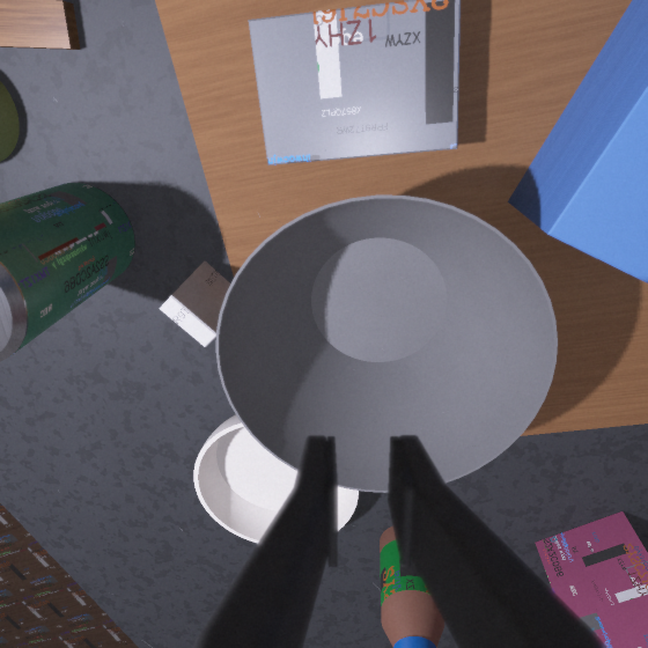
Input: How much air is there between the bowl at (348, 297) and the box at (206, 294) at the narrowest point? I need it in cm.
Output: 1.5 centimetres
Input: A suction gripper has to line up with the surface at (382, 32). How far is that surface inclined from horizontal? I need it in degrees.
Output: 0 degrees
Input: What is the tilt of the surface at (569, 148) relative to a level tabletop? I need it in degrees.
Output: 90 degrees
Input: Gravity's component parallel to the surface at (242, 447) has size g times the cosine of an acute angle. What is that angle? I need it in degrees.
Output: 90 degrees
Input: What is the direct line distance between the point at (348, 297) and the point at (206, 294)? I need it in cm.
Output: 9.0 centimetres
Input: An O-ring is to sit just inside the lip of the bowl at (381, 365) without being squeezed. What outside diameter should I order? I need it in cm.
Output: 16.8 centimetres
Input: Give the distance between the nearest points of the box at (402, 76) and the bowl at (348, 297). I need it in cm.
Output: 3.2 centimetres
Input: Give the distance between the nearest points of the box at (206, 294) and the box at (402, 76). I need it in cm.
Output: 8.2 centimetres
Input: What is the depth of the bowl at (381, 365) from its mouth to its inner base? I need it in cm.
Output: 8.0 centimetres
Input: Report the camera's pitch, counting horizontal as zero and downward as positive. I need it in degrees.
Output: 64 degrees
